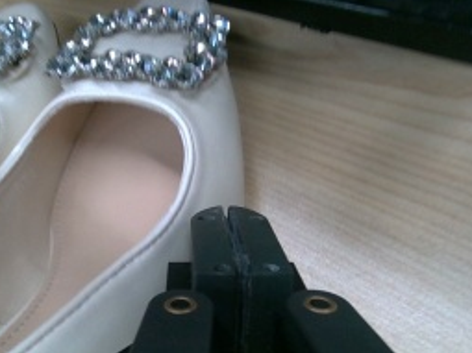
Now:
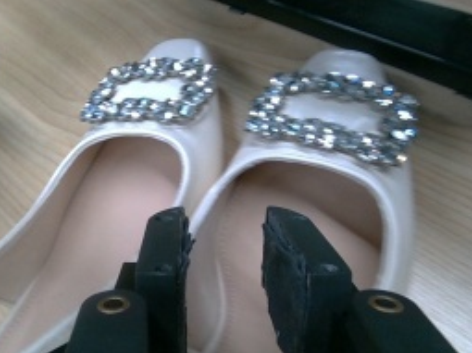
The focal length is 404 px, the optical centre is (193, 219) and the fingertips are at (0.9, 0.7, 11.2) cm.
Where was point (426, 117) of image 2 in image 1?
[273, 53]
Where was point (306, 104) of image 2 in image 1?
[118, 43]
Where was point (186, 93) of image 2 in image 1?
[0, 49]
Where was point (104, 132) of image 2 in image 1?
out of view
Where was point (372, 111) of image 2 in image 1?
[183, 40]
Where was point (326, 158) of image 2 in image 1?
[122, 89]
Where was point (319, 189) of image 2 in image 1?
[143, 134]
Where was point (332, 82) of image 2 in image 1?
[145, 17]
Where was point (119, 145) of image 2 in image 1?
out of view
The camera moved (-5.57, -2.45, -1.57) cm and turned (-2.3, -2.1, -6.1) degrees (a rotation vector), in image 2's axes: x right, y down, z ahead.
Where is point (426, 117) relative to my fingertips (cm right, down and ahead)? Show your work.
Same point in image 1: (273, 53)
Lens distortion: small
With the camera's turn undone = (273, 53) rotated by (2.3, 2.1, 6.1) degrees = (309, 43)
Parallax in x = 309 − 426 = -117 px
Pixels from centre = 309 − 193 = 116 px
Depth = (focal length × move right − pixels from centre × move ahead) / parallax = (404 × (-5.57) − 116 × (-1.57)) / (-117) = (-2250.28 − (-182.12)) / (-117) = -2068.16 / (-117) = 17.7 cm
Right of the camera = (x − centre x) × depth / focal length = (426 − 193) × 17.7 / 404 = 10.2 cm
Down from the camera = (y − centre y) × depth / focal length = (117 − 219) × 17.7 / 404 = -4.5 cm
From the fingertips = (right, down, depth) − fingertips = (10.2, -4.5, 17.7) − (0.9, 0.7, 11.2) = (9.3, -5.2, 6.5) cm
Would closing now pinch that exact spot? no
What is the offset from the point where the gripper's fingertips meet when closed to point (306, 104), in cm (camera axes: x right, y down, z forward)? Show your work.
Same point in image 1: (118, 43)
Lens distortion: small
With the camera's turn undone = (118, 43) rotated by (2.3, 2.1, 6.1) degrees = (152, 18)
Parallax in x = 152 − 306 = -154 px
Pixels from centre = 152 − 193 = -41 px
Depth = (focal length × move right − pixels from centre × move ahead) / parallax = (404 × (-5.57) − (-41) × (-1.57)) / (-154) = (-2250.28 − 64.37) / (-154) = -2314.65 / (-154) = 15.0 cm
Right of the camera = (x − centre x) × depth / focal length = (306 − 193) × 15.0 / 404 = 4.2 cm
Down from the camera = (y − centre y) × depth / focal length = (104 − 219) × 15.0 / 404 = -4.3 cm
From the fingertips = (right, down, depth) − fingertips = (4.2, -4.3, 15.0) − (0.9, 0.7, 11.2) = (3.3, -5.0, 3.8) cm
Would closing now pinch that exact spot? no
